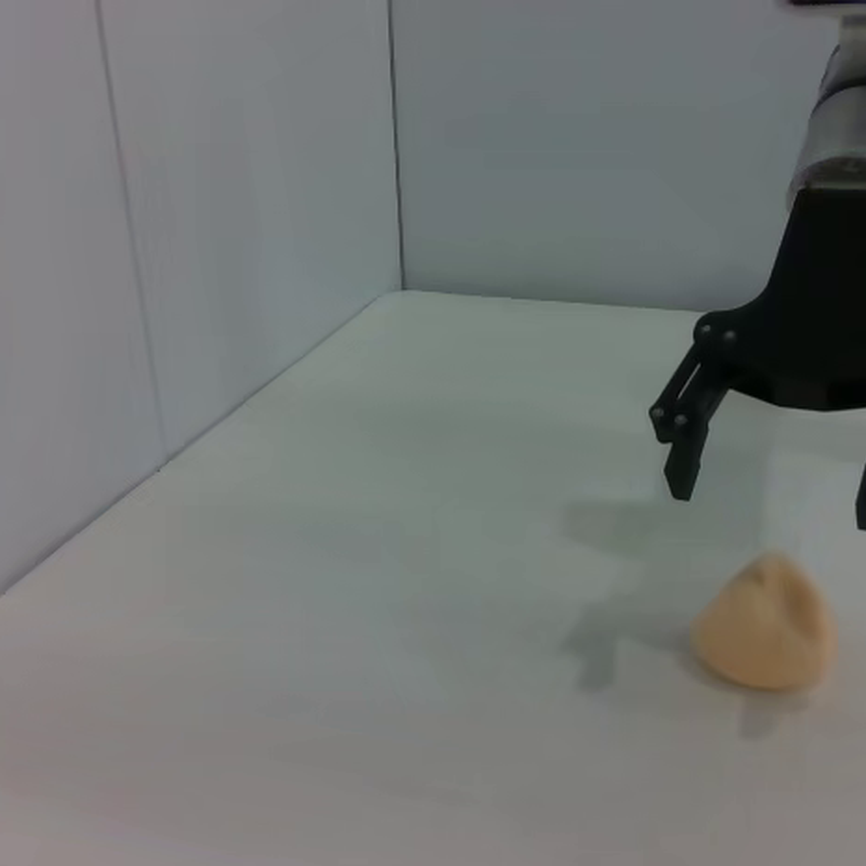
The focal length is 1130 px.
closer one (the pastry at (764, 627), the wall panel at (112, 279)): the pastry
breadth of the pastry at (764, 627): 5.6 cm
